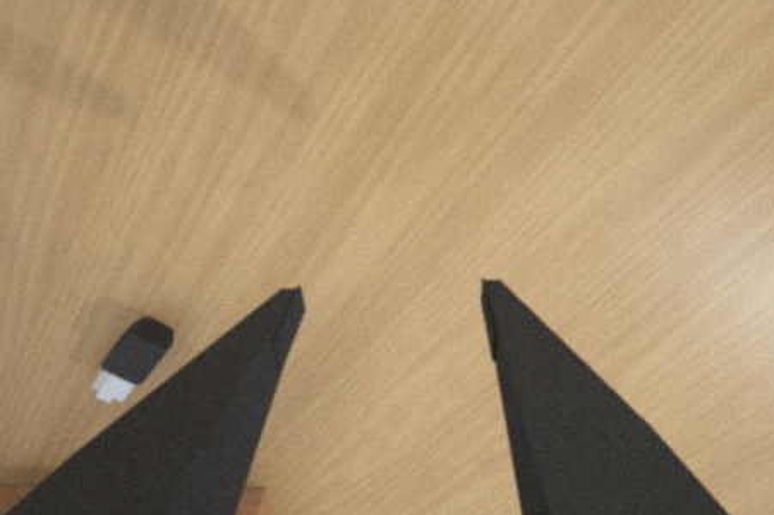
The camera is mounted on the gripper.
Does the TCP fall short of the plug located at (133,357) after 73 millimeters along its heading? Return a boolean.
false
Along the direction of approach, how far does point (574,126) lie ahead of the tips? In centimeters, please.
Still 4 centimeters.
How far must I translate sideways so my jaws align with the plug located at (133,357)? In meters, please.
My estimate is 0.09 meters to the left.
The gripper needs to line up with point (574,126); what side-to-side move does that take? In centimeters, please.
Probably 5 centimeters to the right.
